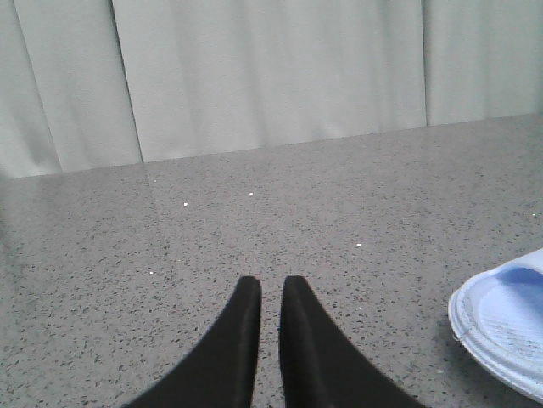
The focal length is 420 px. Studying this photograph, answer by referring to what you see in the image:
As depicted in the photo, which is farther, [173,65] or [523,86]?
[523,86]

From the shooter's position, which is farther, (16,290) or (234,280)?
(16,290)

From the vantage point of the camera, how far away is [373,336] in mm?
236

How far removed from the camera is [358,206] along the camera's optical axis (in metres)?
0.401

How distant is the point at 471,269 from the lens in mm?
286

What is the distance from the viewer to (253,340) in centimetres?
8.1

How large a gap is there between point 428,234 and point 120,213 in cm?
31.3

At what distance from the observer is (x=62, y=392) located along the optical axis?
225 mm

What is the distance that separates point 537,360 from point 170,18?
0.549 metres

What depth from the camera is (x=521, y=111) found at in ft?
2.181

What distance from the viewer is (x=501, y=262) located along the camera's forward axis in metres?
0.289

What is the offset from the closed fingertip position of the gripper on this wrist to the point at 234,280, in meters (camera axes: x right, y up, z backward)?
(-0.027, -0.035, -0.190)

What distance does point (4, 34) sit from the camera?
562 mm

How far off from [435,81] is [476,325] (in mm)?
506

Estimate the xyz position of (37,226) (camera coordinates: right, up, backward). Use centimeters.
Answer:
(-24.8, -4.2, -44.7)

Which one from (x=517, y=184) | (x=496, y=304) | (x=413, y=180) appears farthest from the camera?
(x=413, y=180)

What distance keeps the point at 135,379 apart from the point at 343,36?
1.701 feet

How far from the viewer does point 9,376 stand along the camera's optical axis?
0.241 m

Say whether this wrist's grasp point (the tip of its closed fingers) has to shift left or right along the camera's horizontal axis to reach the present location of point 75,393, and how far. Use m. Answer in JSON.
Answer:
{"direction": "left", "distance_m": 0.103}

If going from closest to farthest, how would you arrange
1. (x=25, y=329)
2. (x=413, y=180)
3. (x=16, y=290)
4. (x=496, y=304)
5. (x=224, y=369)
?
1. (x=224, y=369)
2. (x=496, y=304)
3. (x=25, y=329)
4. (x=16, y=290)
5. (x=413, y=180)

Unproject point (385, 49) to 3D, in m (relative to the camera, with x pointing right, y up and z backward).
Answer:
(0.166, 0.200, -0.615)

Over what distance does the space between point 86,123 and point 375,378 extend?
0.624 m

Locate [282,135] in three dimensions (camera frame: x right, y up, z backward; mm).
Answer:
(16, 80, -651)

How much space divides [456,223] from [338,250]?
10.2cm

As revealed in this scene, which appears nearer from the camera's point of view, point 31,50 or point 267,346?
point 267,346

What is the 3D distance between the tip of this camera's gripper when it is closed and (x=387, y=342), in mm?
140

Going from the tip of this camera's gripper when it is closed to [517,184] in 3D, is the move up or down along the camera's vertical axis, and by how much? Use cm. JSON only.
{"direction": "up", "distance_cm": 3.5}
